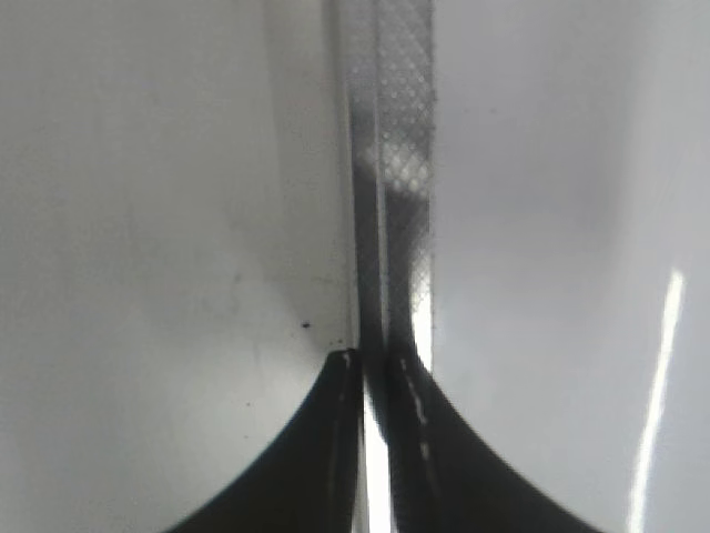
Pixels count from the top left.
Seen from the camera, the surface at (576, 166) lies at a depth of 13 cm.
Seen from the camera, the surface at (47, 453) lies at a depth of 14 cm.
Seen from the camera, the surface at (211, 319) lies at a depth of 13 cm.
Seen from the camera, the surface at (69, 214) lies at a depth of 12 cm.
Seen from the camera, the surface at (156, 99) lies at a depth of 11 cm.
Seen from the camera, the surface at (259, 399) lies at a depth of 14 cm.
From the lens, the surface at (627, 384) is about 15 cm away.
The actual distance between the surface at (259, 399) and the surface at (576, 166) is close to 10 cm.
